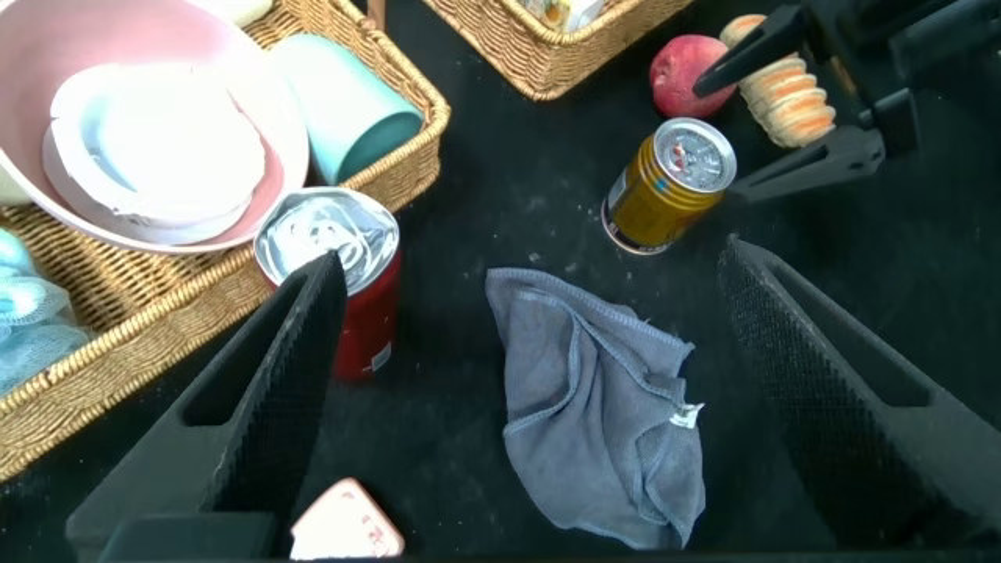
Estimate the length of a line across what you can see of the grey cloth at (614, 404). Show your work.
Real span ~ 10.8 cm
Endpoints: (509, 417), (682, 397)
Apparent span = sqrt((682 - 509)**2 + (417 - 397)**2) = 174 px
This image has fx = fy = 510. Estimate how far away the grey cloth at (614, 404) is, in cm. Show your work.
Distance from the camera = focal length * real span / apparent span = 510 * 10.8 / 174 = 31.7 cm
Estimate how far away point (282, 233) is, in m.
0.205
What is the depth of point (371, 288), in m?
0.208
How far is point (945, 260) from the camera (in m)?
0.457
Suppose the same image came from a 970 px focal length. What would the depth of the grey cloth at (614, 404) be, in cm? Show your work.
Distance from the camera = focal length * real span / apparent span = 970 * 10.8 / 174 = 60.2 cm
